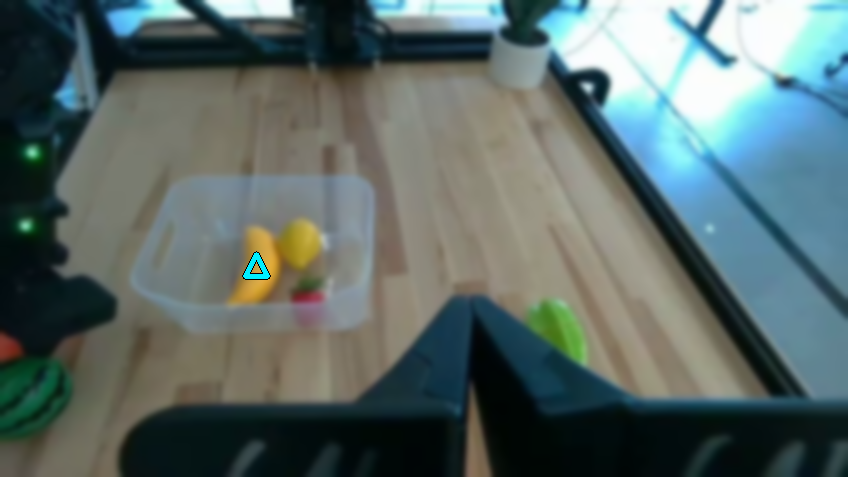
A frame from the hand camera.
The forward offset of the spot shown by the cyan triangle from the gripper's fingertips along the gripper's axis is 11.5 in.
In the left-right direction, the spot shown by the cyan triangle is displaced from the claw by 7.1 in left.
